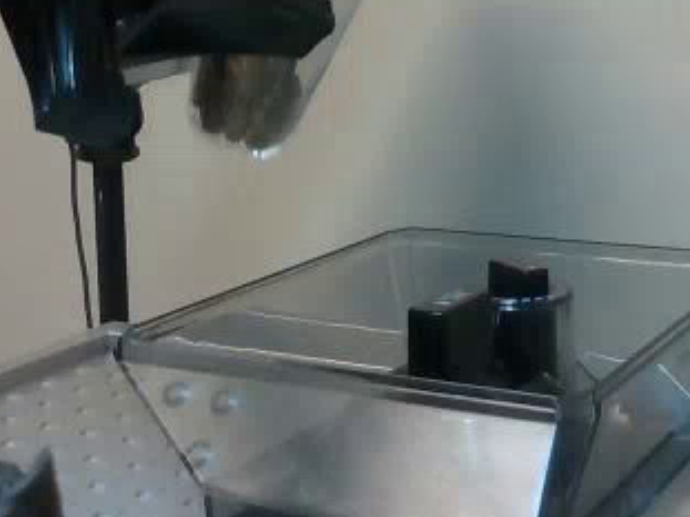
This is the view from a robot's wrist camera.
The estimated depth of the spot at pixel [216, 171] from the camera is 1503 millimetres.
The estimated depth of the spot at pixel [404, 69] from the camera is 1351 millimetres.
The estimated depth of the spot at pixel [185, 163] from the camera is 1527 millimetres.
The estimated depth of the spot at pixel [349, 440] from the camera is 335 millimetres.
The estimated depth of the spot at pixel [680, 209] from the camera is 1216 millimetres.
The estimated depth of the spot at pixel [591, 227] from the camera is 1266 millimetres.
